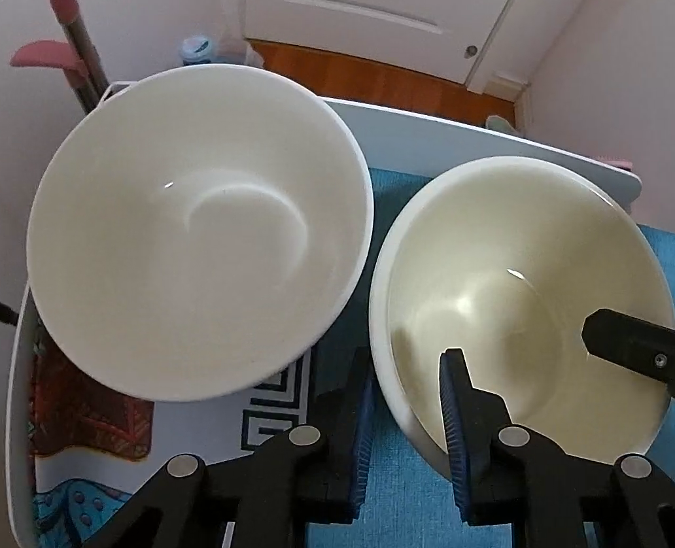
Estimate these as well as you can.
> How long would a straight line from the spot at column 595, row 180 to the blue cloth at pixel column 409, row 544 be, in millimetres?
Estimated: 165 millimetres.
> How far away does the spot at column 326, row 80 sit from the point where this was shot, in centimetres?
I'd say 102.8 centimetres.
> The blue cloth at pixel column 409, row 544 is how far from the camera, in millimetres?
111 millimetres or so.
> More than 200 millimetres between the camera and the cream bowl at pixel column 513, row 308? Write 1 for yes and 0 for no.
0
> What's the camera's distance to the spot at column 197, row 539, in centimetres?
It's about 5.5 centimetres away.
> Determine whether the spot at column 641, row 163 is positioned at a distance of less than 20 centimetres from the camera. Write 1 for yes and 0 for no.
0
